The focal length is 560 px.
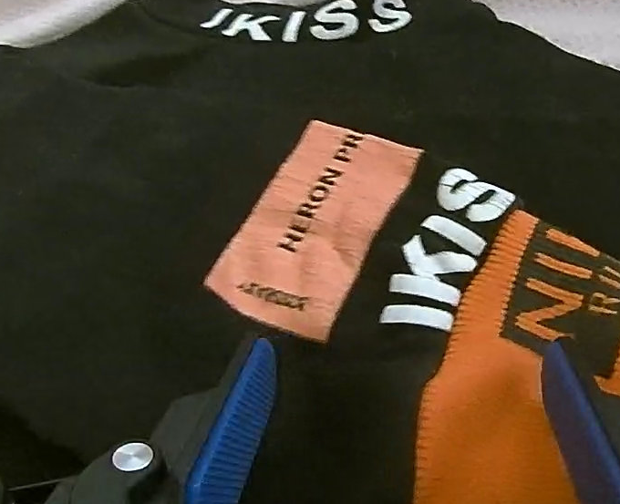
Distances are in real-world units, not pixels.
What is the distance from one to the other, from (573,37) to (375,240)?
13.4 centimetres

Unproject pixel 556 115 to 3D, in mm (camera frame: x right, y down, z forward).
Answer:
(85, -47, 177)

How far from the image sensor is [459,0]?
21.8 centimetres

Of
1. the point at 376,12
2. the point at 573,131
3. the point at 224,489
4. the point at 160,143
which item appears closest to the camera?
the point at 224,489

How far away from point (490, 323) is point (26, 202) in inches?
6.34

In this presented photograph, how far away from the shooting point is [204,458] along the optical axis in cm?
8.2

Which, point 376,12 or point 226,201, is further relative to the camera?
point 376,12

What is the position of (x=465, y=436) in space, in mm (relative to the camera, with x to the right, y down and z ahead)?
(32, 41, 114)

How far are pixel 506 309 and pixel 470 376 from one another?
2.2 cm

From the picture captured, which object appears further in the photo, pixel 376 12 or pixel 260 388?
pixel 376 12

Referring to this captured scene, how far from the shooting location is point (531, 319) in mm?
132

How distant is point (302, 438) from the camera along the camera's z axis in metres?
0.122

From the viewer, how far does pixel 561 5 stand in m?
0.213

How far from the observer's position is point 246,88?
0.212 meters

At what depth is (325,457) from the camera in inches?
4.62

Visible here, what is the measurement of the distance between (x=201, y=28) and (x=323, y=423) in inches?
7.51

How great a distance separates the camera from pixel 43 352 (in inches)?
5.66

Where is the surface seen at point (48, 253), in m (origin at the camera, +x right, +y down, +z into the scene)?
(-0.086, 0.002, 0.169)

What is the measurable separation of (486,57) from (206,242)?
0.415 feet

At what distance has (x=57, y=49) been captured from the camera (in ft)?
0.849

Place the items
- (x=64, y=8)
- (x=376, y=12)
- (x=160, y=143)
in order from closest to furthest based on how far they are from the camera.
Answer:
(x=160, y=143) → (x=376, y=12) → (x=64, y=8)

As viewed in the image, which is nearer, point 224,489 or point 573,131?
point 224,489

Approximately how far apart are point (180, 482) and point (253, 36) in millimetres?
200
